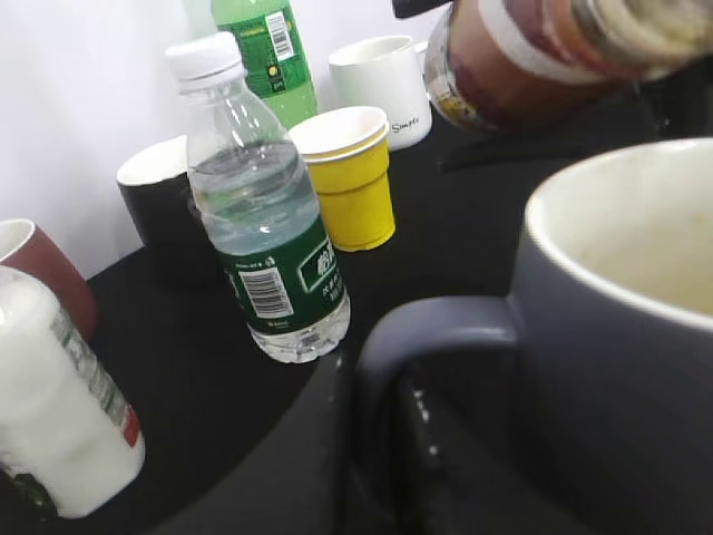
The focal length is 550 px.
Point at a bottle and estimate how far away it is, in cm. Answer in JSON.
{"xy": [256, 200], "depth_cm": 25.6}
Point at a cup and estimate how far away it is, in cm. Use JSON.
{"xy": [374, 71], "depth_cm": 49.0}
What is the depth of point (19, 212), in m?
0.41
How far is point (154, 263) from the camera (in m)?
0.40
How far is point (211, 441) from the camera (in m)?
0.27
